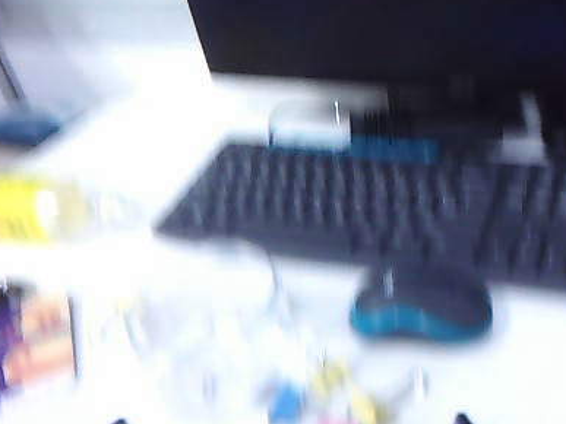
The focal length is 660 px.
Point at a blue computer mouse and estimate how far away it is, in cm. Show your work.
Position in the image: (416, 300)
Endpoints: (357, 297), (490, 305)
Span in pixels = √((490 - 357)² + (305 - 297)²) = 133 px
Real span ≈ 8.9 cm
Depth = focal length · real span / span in pixels = 660 · 8.9 / 133 = 44.2 cm
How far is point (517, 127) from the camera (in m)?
0.63
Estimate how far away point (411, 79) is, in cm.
57.8
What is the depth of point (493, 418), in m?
0.39
